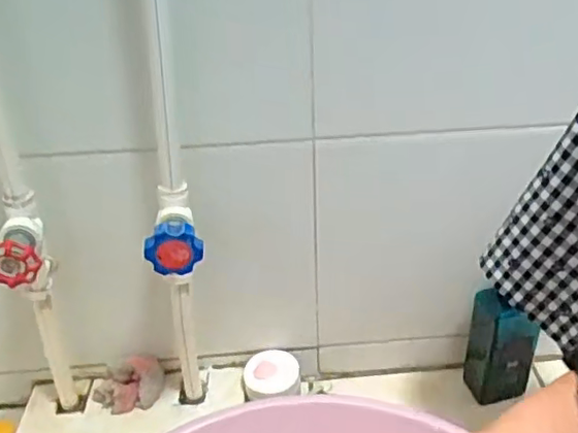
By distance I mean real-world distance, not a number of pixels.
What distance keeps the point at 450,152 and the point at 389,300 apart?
22.5 cm

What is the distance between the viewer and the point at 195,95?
2.066 ft

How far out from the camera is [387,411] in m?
0.577

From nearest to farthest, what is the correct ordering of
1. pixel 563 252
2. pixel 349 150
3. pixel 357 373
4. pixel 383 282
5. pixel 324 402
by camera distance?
1. pixel 563 252
2. pixel 324 402
3. pixel 349 150
4. pixel 383 282
5. pixel 357 373

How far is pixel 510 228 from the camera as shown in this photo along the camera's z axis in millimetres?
566

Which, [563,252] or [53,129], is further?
[53,129]

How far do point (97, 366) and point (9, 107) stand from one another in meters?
0.375

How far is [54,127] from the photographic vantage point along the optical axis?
24.65 inches

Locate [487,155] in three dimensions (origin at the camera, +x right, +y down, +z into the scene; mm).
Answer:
(214, -66, 657)

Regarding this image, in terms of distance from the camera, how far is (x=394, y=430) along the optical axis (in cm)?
57.7

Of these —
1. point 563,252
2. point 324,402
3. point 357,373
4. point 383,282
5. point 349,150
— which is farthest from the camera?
point 357,373

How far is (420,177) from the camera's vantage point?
2.208 feet

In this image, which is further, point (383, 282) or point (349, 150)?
point (383, 282)

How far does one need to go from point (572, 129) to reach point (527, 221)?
0.090 metres

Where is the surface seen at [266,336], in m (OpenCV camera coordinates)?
(-0.029, 0.159, 0.821)

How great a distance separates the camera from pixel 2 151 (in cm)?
60.4

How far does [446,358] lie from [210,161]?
16.93 inches

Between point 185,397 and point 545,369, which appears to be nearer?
point 185,397

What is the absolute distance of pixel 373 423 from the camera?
579 mm

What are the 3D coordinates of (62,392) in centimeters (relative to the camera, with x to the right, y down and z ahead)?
(-27.7, 21.6, 77.0)

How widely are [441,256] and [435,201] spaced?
0.276ft

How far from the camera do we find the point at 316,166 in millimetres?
663

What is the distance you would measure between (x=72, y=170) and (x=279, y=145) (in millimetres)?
221
